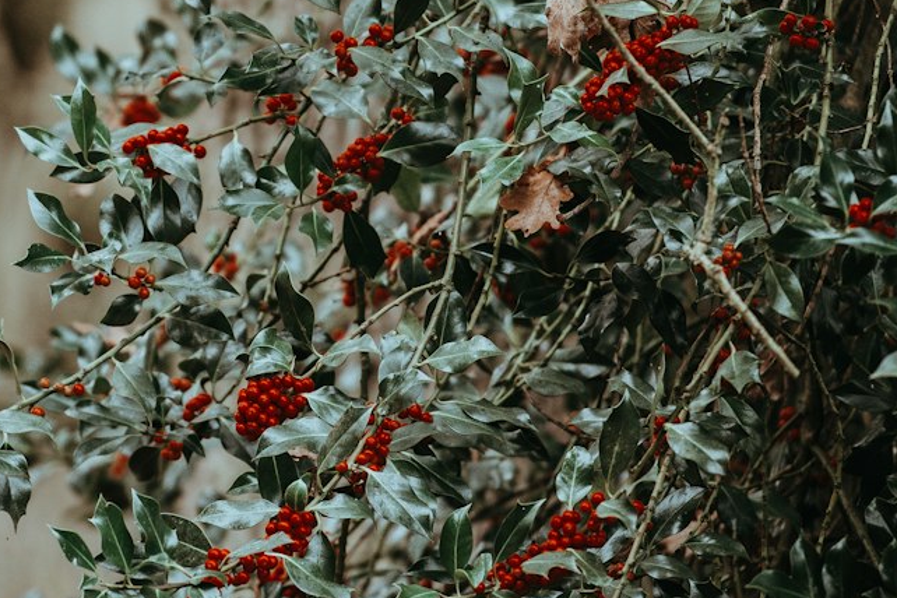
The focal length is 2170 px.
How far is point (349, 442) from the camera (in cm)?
115.6
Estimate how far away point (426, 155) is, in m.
1.21
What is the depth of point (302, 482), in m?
1.15
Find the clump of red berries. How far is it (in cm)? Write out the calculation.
Pixel: (552, 541)
Edge pixels: (481, 588), (605, 496)
Size in pixels = sqrt((605 - 481)^2 + (588 - 496)^2) = 154 px
True size ≈ 8.5 cm
Distance = focal length * true size / size in pixels = 2170 * 8.5 / 154 = 119.8 cm
